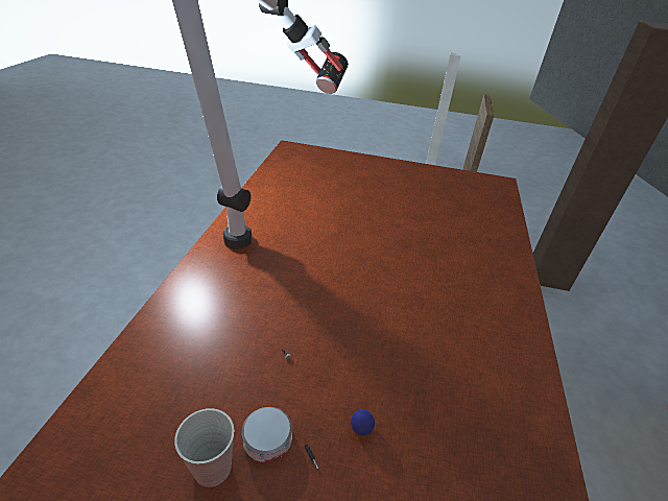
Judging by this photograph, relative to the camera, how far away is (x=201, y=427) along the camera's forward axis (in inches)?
26.57

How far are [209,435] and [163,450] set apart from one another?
0.092 m

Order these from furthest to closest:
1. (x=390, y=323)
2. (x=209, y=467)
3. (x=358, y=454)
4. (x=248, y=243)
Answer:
(x=248, y=243)
(x=390, y=323)
(x=358, y=454)
(x=209, y=467)

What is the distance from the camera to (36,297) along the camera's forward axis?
7.023ft

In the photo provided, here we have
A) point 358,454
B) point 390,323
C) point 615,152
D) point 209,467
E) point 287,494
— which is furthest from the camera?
point 615,152

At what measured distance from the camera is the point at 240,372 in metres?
0.842

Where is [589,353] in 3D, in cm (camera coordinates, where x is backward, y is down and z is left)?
(-209.7, 50.9, -126.4)

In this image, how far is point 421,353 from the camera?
0.908 metres

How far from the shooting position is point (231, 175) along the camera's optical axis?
1008 mm

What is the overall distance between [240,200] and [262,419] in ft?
1.770

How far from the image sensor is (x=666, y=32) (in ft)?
5.389

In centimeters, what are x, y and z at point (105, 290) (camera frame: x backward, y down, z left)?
(-221.2, 21.0, 119.2)

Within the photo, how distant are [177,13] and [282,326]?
2.094 ft

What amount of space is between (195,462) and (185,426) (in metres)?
0.067

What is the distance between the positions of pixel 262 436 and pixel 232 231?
0.573 meters

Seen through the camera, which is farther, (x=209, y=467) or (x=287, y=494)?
(x=287, y=494)

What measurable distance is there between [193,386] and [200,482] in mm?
190

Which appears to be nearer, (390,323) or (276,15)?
(390,323)

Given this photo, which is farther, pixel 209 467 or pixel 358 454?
pixel 358 454

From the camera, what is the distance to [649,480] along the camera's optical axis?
162.0cm

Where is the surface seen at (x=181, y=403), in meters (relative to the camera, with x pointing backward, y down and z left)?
(-0.781, 0.282, 0.282)

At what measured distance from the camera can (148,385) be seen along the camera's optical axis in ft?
2.640

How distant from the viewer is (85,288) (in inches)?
87.18
